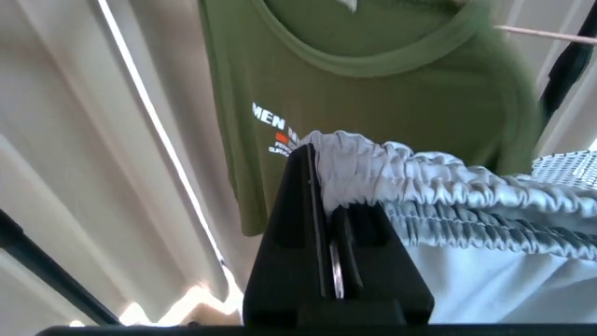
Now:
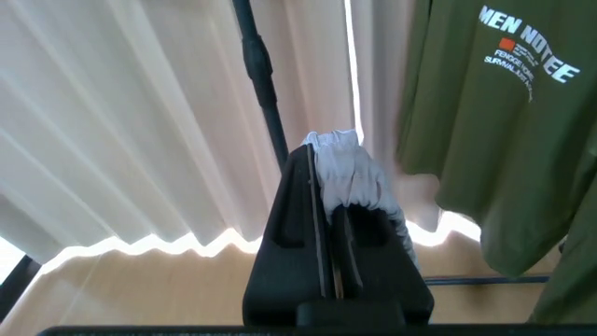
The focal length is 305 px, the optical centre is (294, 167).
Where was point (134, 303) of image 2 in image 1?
out of view
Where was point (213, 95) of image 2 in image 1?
out of view
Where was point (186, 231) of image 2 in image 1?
out of view
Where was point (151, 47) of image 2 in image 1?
out of view
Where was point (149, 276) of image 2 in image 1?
out of view
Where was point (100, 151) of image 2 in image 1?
out of view
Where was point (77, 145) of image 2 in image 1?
out of view
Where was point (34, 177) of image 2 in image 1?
out of view
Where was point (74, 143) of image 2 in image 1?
out of view
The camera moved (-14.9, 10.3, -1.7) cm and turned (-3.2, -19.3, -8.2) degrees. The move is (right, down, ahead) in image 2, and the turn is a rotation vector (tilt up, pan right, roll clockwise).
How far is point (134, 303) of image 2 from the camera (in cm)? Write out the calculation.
Same point in image 1: out of view, so can't triangulate
Depth ~ 106.3 cm
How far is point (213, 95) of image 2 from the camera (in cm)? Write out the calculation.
Same point in image 1: out of view, so can't triangulate
Depth ~ 68.1 cm
